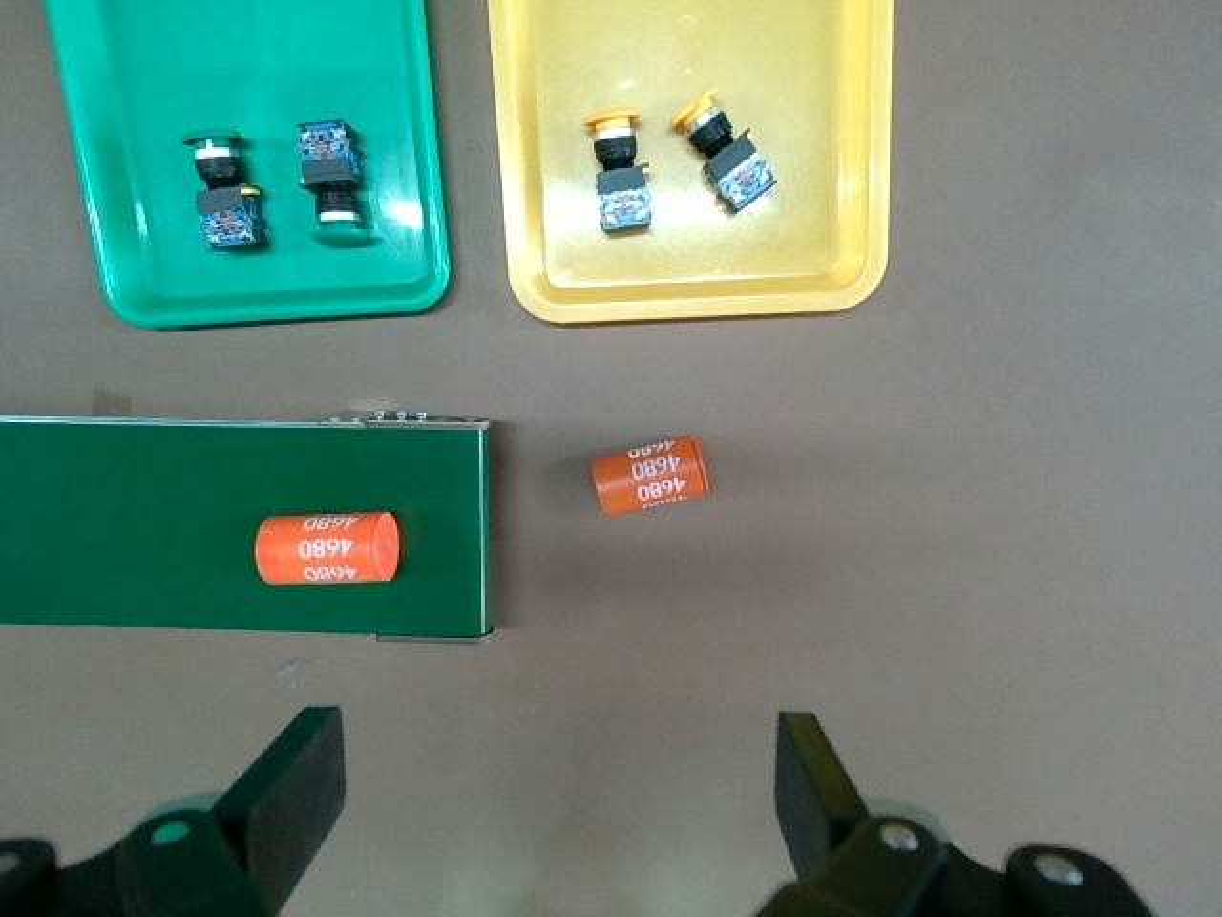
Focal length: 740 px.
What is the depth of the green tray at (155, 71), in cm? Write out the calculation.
Real size ≈ 25.1 cm
Edge pixels: (78, 166), (436, 142)
Size in pixels = sqrt((436 - 78)^2 + (166 - 142)^2) = 359 px
Depth = focal length * real size / size in pixels = 740 * 25.1 / 359 = 51.7 cm
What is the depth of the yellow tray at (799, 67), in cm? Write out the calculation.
Real size ≈ 26.7 cm
Edge pixels: (501, 161), (888, 161)
Size in pixels = 888 - 501 = 387 px
Depth = focal length * real size / size in pixels = 740 * 26.7 / 387 = 51.1 cm
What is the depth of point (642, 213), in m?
0.505
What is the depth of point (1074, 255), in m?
0.532
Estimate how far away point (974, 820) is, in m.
0.627
